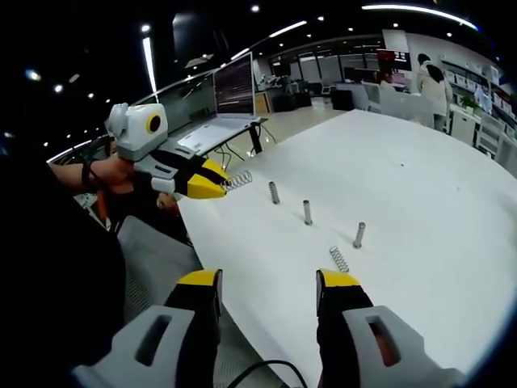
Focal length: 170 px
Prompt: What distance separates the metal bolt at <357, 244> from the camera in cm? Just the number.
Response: 26.1

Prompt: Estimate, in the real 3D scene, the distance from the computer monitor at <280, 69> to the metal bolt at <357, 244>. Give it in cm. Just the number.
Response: 565.9

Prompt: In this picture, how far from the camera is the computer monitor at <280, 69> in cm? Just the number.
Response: 419.5

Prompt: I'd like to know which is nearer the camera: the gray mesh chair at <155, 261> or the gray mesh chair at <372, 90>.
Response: gray mesh chair at <155, 261>

